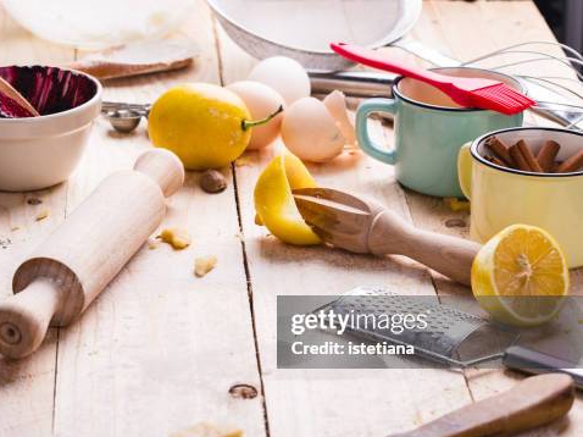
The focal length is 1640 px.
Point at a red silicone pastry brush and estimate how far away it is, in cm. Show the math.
Pixel: (445, 82)
Endpoints: (331, 45), (533, 104)
Apparent size = √((533 - 331)² + (104 - 45)²) = 210 px
True size ≈ 16.4 cm
Depth = focal length × true size / apparent size = 1640 × 16.4 / 210 = 128.1 cm
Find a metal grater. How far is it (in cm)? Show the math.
Pixel: (427, 338)
Endpoints: (317, 309), (503, 350)
Apparent size = √((503 - 317)² + (350 - 309)²) = 190 px
True size ≈ 12.9 cm
Depth = focal length × true size / apparent size = 1640 × 12.9 / 190 = 111.3 cm
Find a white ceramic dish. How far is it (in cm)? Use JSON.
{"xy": [20, 144], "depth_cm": 129.2}
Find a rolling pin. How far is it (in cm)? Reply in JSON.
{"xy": [83, 254], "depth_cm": 113.2}
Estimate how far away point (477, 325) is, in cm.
111.3
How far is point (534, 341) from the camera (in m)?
1.10
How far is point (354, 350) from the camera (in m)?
1.10
